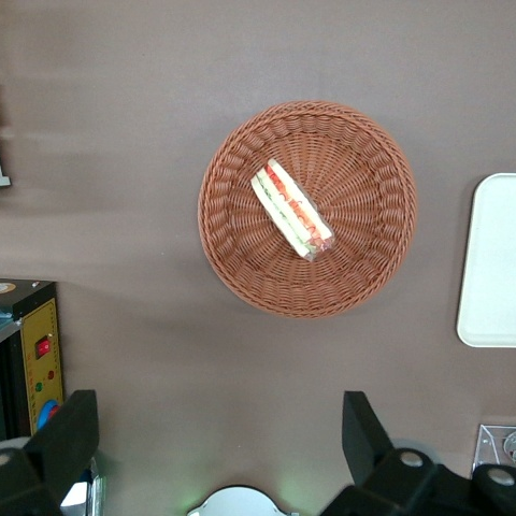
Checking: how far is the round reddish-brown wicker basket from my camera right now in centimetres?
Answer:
58.5
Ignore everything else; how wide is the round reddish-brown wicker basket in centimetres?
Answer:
28.9
